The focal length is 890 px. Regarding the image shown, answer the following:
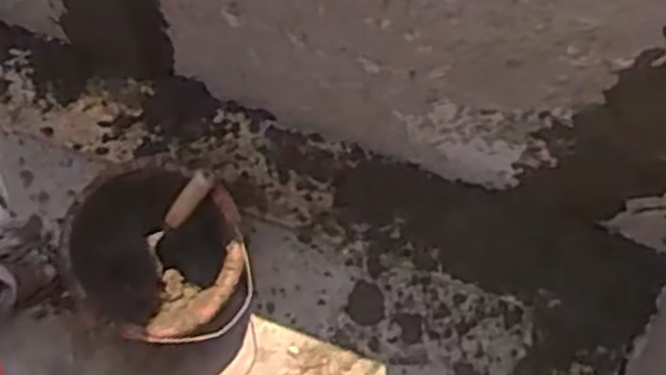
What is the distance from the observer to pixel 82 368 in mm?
1440

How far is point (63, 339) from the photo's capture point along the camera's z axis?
1.440 m

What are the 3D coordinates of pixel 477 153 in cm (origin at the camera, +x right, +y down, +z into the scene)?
(22.9, -5.3, 140.8)

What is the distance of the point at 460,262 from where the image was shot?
59.71 inches

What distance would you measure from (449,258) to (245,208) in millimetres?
357

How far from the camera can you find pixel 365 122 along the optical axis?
1.437 metres

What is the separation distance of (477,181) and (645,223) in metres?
0.273

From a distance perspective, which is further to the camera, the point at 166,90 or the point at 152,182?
the point at 166,90

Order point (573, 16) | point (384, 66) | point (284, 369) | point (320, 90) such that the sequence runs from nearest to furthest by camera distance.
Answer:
point (573, 16) < point (384, 66) < point (320, 90) < point (284, 369)

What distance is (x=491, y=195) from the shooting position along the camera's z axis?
151.1 centimetres

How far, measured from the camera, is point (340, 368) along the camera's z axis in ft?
4.890

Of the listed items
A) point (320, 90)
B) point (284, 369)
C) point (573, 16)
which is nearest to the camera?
point (573, 16)

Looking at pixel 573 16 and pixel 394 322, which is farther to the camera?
pixel 394 322

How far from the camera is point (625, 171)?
1.251 meters

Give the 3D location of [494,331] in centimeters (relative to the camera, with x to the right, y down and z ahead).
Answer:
(27.3, 24.3, 151.0)

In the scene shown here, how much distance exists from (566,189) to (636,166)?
230mm

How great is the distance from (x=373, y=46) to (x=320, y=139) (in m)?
0.407

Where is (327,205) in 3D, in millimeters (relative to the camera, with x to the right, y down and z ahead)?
(-10, 31, 1518)

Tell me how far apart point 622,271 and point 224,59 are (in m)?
0.724

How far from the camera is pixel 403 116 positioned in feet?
4.453

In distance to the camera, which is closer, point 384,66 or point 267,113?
point 384,66

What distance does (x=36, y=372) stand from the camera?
142.6cm

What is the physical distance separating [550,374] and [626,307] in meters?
0.163
